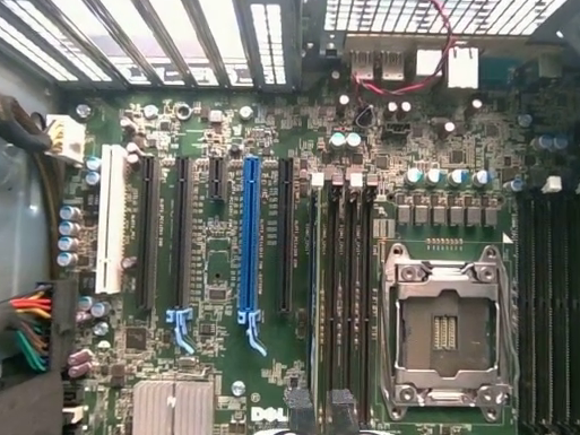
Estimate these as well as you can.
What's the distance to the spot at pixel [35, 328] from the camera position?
about 0.238 m

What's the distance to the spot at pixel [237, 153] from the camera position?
about 0.273 m

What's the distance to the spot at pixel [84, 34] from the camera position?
about 0.213 m

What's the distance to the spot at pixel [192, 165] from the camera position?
about 0.272 m

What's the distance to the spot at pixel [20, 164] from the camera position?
about 0.239 m

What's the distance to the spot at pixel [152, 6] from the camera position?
about 0.188 m

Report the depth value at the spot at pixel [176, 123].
about 0.276 m

